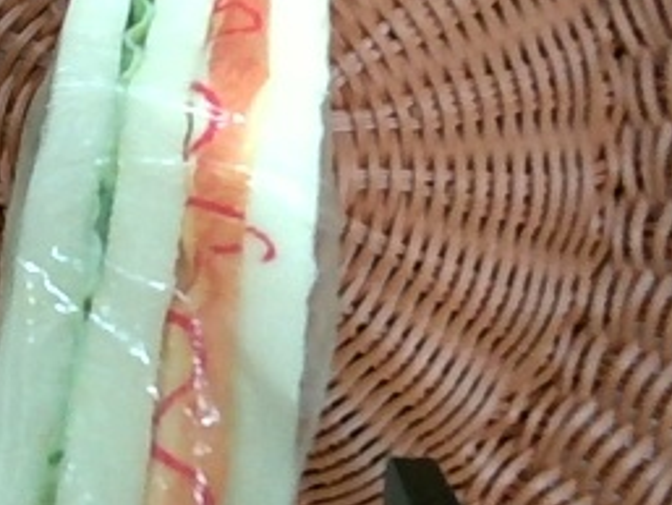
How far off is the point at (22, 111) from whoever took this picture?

23.6 cm

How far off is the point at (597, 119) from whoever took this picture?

25.8 cm

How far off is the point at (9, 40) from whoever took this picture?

23.2 cm

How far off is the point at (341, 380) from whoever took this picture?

26.3 cm

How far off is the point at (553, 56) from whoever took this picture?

25.0 cm

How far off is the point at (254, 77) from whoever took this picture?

18.2 cm

